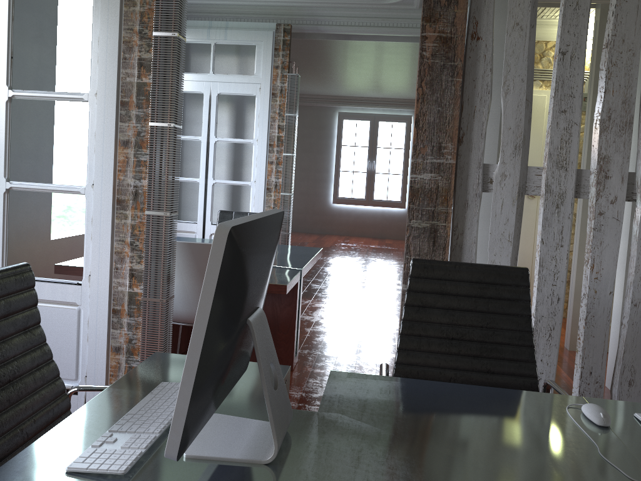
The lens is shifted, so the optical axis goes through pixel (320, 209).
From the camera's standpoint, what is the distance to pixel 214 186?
6.08 m

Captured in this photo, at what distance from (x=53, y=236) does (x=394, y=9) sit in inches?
163

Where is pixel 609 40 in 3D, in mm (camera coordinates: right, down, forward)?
(1145, -670, 2197)

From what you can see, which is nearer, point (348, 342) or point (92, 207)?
point (92, 207)

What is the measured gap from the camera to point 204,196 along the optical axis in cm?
573

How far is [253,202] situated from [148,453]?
4613 mm

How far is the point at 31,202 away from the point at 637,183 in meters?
2.68

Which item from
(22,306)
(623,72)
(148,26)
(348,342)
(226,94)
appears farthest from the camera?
(226,94)

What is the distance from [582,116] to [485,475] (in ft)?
17.1

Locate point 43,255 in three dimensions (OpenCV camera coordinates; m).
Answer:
(-1.32, 0.22, 2.64)

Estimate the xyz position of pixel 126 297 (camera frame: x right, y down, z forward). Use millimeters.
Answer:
(-898, 408, 2561)

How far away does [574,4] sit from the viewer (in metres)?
2.20

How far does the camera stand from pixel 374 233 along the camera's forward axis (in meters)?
12.1

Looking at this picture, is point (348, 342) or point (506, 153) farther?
point (348, 342)

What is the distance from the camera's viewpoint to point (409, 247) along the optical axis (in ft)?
7.53

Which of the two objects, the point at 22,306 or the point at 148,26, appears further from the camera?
the point at 148,26

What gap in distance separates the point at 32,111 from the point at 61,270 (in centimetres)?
76

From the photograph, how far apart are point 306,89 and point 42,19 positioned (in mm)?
8823

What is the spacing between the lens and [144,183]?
2519mm

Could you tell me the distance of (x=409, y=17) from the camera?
559 cm

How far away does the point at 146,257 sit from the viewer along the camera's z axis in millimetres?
2543

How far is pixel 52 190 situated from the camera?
2.61m

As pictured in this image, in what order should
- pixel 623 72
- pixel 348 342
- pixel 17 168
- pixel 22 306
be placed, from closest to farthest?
pixel 22 306 → pixel 623 72 → pixel 17 168 → pixel 348 342
